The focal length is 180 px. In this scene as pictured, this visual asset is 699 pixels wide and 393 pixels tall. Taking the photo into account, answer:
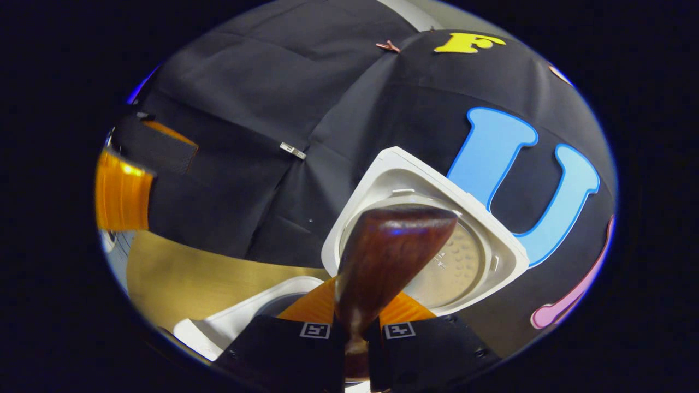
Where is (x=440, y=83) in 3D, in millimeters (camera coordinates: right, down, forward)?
(135, -201, 180)

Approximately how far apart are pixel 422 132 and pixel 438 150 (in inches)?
1.49

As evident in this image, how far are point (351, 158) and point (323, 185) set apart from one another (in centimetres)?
8.2

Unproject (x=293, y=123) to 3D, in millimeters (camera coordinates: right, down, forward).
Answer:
(-130, -201, 347)

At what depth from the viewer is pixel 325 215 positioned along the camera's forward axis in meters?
0.34

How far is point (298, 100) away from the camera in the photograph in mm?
330

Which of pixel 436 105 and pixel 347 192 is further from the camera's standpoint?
pixel 347 192

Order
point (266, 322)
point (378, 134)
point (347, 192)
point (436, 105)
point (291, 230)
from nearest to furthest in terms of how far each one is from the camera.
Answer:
point (266, 322)
point (436, 105)
point (378, 134)
point (347, 192)
point (291, 230)

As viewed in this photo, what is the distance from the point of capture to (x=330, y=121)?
0.29m

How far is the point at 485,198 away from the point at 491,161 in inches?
2.28

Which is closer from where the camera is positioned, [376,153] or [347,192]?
[376,153]

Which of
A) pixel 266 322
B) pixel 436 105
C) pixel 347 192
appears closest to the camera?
pixel 266 322

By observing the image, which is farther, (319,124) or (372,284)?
(319,124)

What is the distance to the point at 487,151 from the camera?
170 millimetres

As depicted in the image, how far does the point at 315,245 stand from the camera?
1.215 ft

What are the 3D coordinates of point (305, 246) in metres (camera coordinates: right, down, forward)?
(-0.108, 0.124, 0.394)

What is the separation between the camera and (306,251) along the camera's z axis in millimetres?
397

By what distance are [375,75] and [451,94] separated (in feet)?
0.45

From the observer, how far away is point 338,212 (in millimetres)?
316

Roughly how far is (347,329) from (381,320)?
0.02 meters

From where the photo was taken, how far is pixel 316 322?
0.07 meters

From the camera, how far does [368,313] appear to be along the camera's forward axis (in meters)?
0.07

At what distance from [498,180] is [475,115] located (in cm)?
10.5
